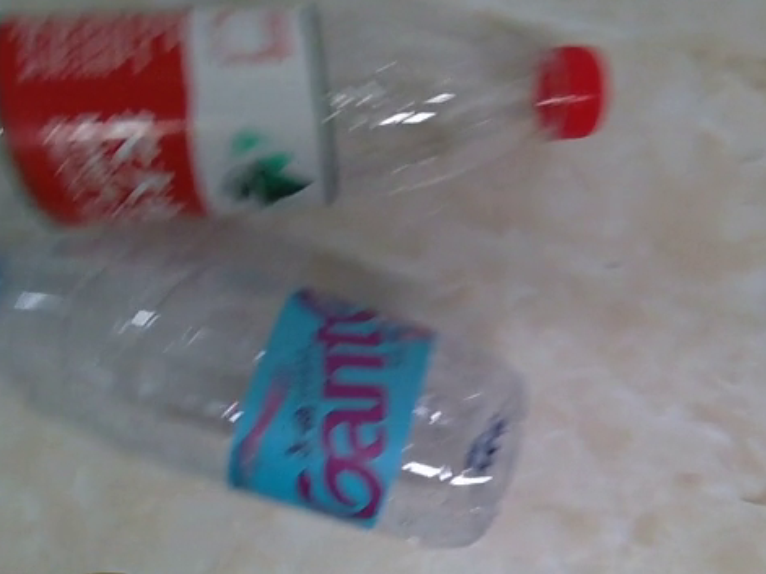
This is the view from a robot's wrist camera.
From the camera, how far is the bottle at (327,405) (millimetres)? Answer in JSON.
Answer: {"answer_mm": 182}
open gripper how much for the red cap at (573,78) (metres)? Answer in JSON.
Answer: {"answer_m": 0.024}
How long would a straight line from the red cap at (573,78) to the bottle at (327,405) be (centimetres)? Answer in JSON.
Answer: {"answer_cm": 14.2}
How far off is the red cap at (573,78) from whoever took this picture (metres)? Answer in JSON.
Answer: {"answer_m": 0.222}
